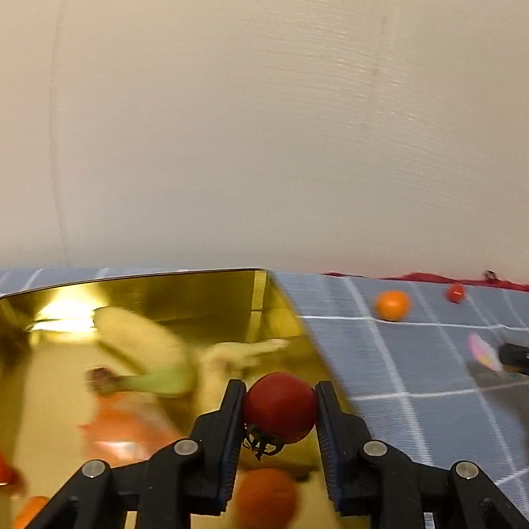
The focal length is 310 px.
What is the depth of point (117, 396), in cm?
16.1
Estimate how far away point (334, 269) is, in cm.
44.7
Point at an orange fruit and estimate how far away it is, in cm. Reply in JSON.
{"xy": [393, 304], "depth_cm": 33.3}
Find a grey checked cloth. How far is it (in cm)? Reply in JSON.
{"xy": [415, 379], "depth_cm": 27.9}
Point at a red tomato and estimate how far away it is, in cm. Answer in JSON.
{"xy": [279, 404], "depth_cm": 10.5}
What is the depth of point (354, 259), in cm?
44.0
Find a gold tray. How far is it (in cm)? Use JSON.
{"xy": [22, 395], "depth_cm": 19.2}
